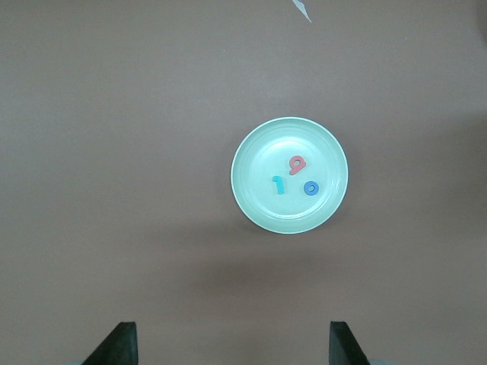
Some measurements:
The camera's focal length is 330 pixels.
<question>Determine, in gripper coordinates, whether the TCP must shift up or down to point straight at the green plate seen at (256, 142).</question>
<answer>You'd move up.</answer>
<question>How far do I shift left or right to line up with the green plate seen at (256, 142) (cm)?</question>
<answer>1.3 cm to the right, more or less.</answer>
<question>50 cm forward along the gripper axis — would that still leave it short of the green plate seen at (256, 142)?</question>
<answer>No.</answer>
